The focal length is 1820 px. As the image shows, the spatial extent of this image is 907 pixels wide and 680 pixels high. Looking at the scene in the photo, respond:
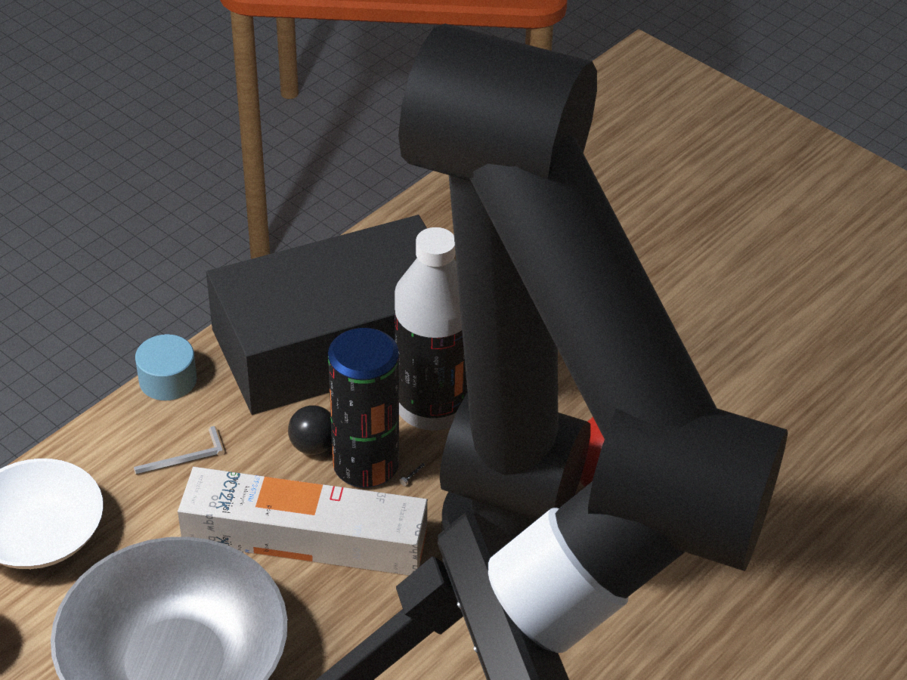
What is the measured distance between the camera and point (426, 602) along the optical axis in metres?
1.066

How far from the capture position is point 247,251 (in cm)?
261.2

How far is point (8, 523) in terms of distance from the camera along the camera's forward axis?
140.5cm

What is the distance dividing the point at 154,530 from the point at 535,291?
525 mm

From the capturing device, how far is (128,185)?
8.884 feet

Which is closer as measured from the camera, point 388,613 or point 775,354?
point 388,613

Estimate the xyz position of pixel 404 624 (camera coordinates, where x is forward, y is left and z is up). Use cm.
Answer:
(107.3, 2.9, -16.8)

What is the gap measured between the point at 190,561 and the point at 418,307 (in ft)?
0.843

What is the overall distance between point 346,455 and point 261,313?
0.477 ft

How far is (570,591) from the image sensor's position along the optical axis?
3.244 feet

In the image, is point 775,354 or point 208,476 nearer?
point 208,476

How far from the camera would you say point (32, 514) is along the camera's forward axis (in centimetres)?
141.2

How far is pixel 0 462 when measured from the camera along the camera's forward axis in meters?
2.329

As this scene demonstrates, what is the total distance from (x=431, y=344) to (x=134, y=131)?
58.96 inches

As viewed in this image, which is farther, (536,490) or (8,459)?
(8,459)

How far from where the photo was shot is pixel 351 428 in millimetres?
1389

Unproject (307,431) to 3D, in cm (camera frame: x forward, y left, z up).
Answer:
(143.7, 11.6, -7.3)
